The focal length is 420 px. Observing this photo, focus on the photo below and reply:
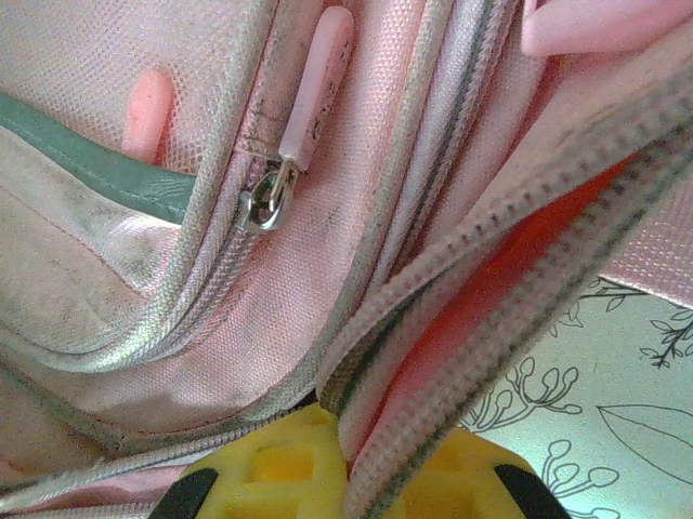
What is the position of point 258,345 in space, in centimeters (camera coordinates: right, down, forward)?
(-2.0, 1.9, 9.3)

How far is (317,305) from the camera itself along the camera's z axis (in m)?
0.086

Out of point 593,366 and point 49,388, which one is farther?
point 49,388

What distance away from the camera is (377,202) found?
7.7cm

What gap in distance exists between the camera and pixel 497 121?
0.075 meters

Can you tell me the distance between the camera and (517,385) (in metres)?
0.103

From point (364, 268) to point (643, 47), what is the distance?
0.054 meters

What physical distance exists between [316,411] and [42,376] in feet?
0.289

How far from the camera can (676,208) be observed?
7.7 centimetres

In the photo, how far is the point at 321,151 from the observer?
0.084m

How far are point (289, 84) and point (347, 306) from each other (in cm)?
4.3

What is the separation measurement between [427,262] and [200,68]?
0.198 ft

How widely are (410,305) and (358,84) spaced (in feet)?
0.136

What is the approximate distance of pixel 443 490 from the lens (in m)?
0.058

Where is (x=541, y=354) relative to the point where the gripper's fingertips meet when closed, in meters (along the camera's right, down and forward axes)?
(0.045, -0.013, 0.007)

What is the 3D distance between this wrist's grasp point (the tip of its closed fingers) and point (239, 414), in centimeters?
2.7

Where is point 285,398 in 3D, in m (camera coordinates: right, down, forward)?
(-0.014, 0.031, 0.092)

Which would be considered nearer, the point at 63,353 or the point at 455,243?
the point at 455,243

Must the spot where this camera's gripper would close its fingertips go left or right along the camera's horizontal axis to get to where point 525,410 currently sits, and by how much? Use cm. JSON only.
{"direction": "right", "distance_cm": 4.2}

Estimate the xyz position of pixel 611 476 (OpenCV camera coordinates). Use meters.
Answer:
(0.058, 0.048, 0.093)

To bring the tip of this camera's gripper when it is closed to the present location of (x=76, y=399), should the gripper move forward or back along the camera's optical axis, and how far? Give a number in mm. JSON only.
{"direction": "forward", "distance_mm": 22}

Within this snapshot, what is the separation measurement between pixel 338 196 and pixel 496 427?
0.071m

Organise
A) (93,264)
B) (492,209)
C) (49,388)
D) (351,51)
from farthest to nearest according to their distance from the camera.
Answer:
(49,388)
(93,264)
(351,51)
(492,209)

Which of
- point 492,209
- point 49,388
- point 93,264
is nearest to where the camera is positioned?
point 492,209

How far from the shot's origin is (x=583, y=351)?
0.096 meters

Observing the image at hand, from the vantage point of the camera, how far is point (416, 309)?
0.221 feet
